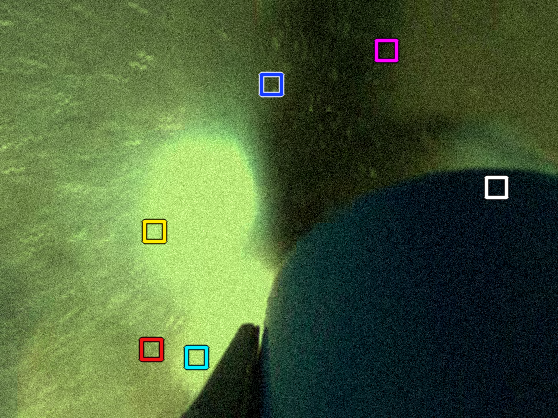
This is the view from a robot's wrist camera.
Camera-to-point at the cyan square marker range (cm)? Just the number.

13.8

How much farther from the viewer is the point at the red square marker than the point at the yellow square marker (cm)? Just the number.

2.0

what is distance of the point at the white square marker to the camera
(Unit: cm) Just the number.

6.8

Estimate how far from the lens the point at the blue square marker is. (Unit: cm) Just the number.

9.7

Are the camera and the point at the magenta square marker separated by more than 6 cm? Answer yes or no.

Yes

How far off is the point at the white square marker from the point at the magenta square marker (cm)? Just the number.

4.3

